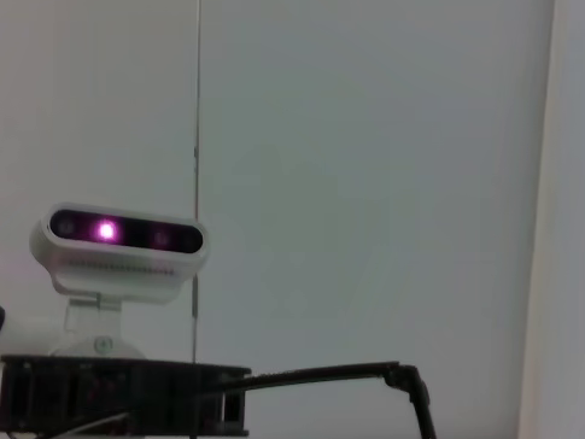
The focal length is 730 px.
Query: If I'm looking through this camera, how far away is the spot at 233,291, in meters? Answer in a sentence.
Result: The camera sees the spot at 233,291 at a depth of 0.812 meters.
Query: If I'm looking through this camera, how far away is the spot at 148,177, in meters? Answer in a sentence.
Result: The camera sees the spot at 148,177 at a depth of 0.776 meters.
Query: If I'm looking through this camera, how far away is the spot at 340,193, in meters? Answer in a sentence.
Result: The camera sees the spot at 340,193 at a depth of 0.814 meters.
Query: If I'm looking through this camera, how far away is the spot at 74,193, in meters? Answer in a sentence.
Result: The camera sees the spot at 74,193 at a depth of 0.766 meters.
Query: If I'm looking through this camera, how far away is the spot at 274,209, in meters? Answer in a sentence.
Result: The camera sees the spot at 274,209 at a depth of 0.804 meters.
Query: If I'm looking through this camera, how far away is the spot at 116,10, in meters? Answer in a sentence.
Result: The camera sees the spot at 116,10 at a depth of 0.740 meters.
